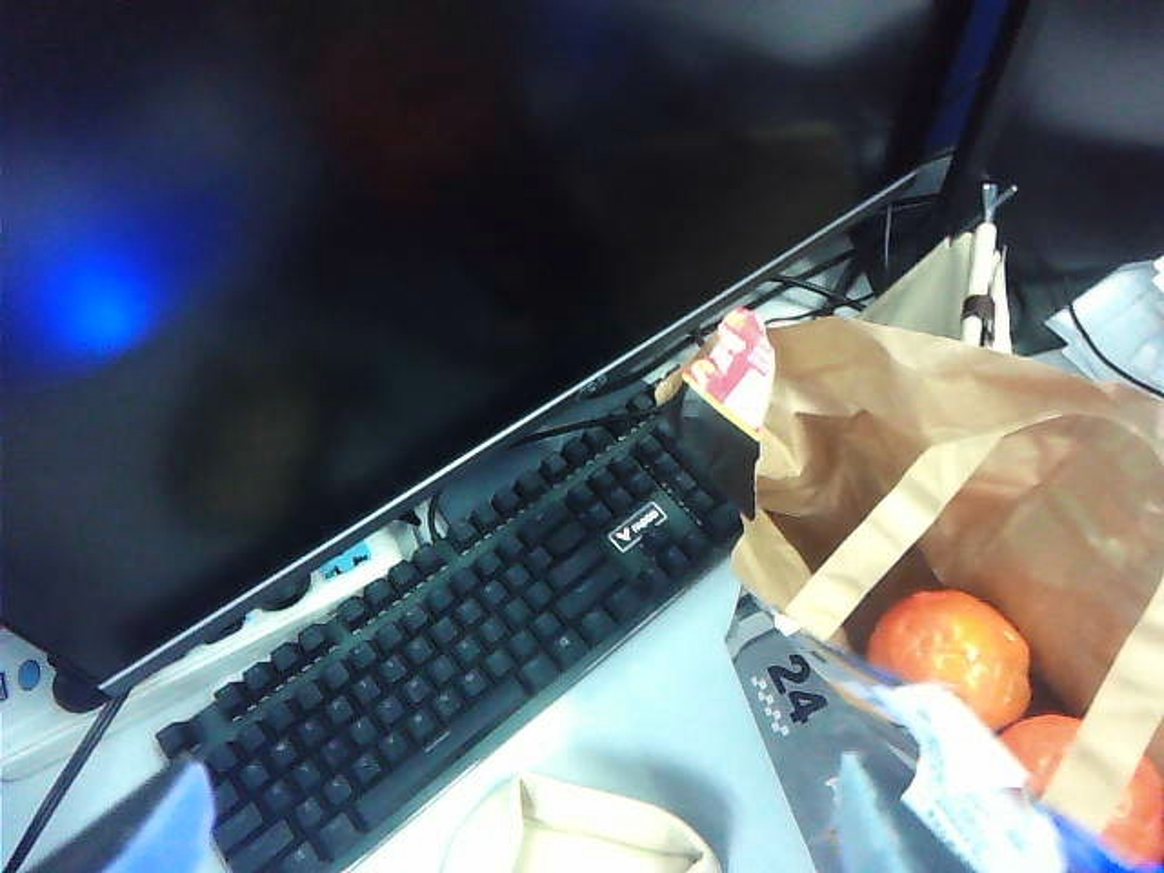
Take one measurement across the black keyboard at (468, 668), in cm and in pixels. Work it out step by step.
Physical size ~ 13.2 cm
Endpoints: (395, 567), (514, 732)
Size in the image = sqrt((514 - 395)**2 + (732 - 567)**2) = 203 px
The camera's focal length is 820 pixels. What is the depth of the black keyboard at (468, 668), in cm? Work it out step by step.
Depth = focal length * physical size / size in the image = 820 * 13.2 / 203 = 53.3 cm
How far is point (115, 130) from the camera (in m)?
0.241
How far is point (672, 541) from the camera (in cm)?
57.4
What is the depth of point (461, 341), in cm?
40.7
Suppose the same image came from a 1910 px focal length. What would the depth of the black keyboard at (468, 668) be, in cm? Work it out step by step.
Depth = focal length * physical size / size in the image = 1910 * 13.2 / 203 = 124.2 cm
